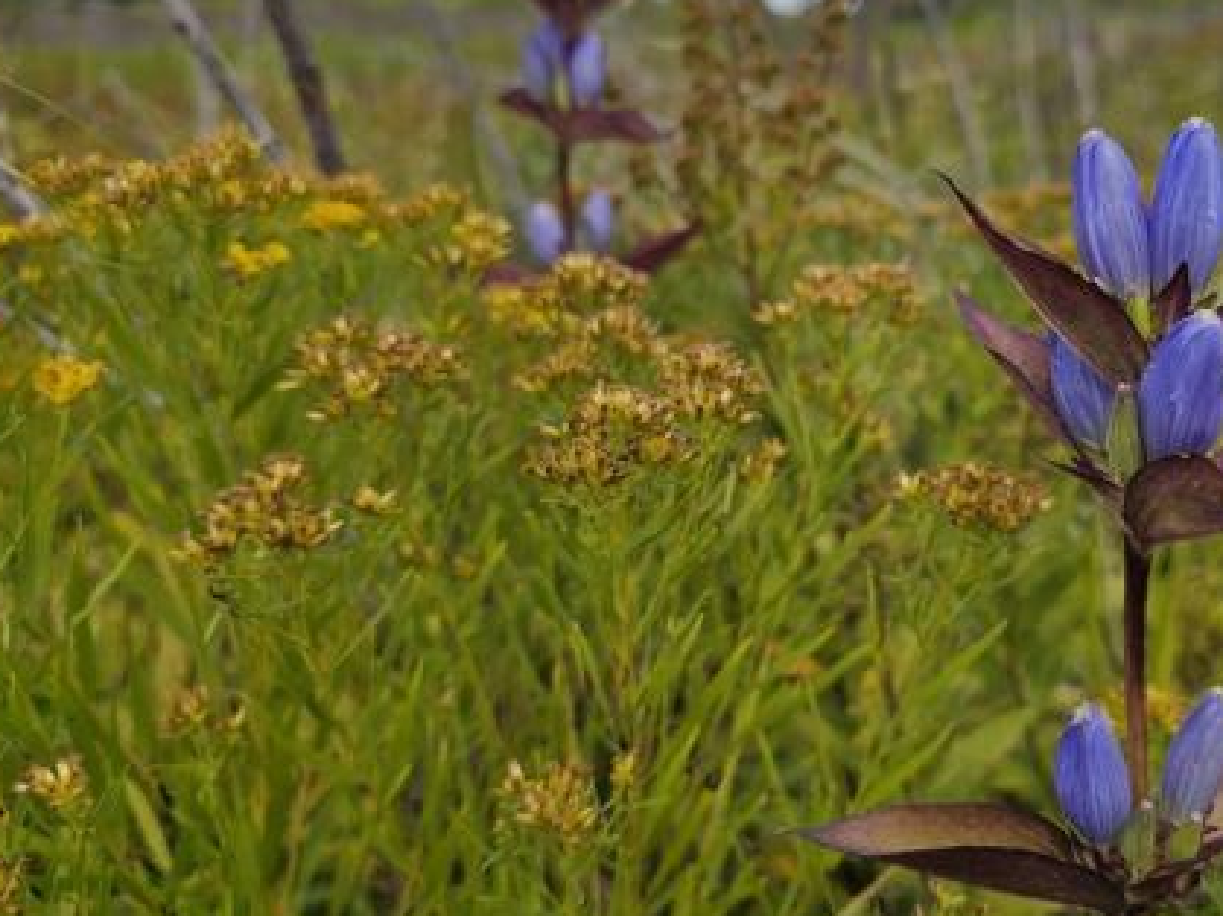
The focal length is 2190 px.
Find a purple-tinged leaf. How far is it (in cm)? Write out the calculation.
Position in the image: (976, 850)
Edge pixels: (804, 832), (1116, 888)
Apparent size = √((1116 − 804)² + (888 − 832)²) = 317 px
Physical size ≈ 6.3 cm
Distance from the camera = focal length × physical size / apparent size = 2190 × 6.3 / 317 = 43.5 cm
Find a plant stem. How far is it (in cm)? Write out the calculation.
Position in the image: (1136, 669)
Edge pixels: (1128, 541), (1136, 806)
Apparent size = √((1136 − 1128)² + (806 − 541)²) = 265 px
Physical size ≈ 5.4 cm
Distance from the camera = focal length × physical size / apparent size = 2190 × 5.4 / 265 = 44.6 cm
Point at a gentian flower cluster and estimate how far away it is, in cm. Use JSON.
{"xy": [576, 80], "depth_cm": 86.2}
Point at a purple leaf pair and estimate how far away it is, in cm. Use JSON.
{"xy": [1090, 870], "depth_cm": 44.1}
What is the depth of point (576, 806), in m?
0.481
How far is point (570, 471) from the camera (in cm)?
49.1
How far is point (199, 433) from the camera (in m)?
0.625
